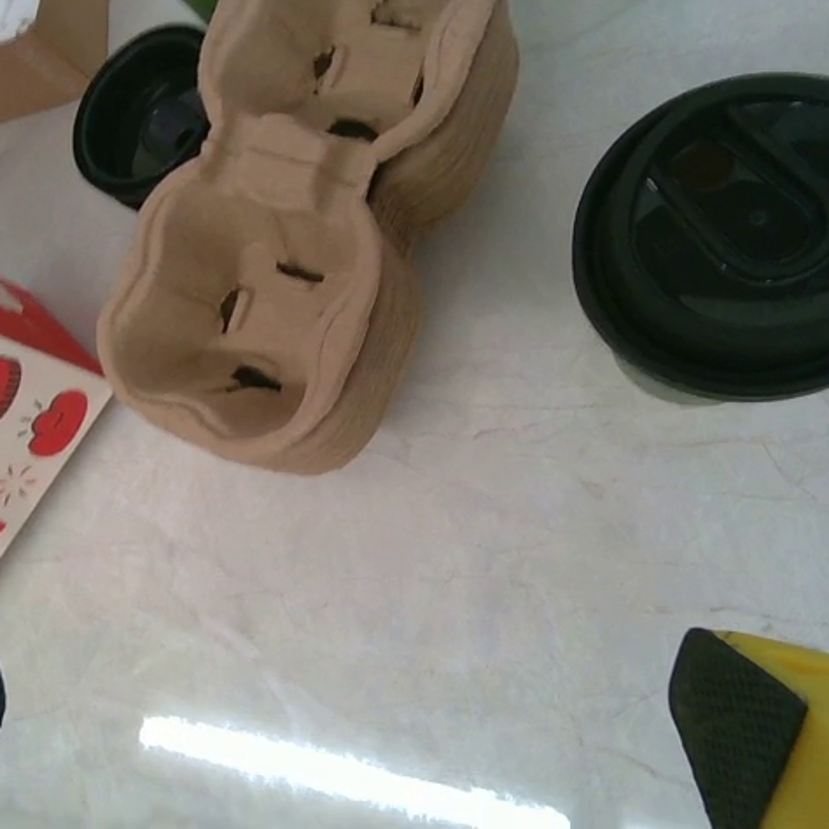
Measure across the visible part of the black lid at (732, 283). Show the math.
Physical span ≈ 8.2 cm
Endpoints: (732, 79), (732, 397)
Apparent span = 397 - 79 = 318 px
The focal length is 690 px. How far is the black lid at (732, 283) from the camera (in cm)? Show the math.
Distance from the camera = focal length * physical span / apparent span = 690 * 8.2 / 318 = 17.8 cm
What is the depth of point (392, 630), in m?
0.309
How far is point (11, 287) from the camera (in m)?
0.381
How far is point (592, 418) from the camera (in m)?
0.291
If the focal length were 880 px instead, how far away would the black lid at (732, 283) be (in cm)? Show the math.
Distance from the camera = focal length * physical span / apparent span = 880 * 8.2 / 318 = 22.7 cm
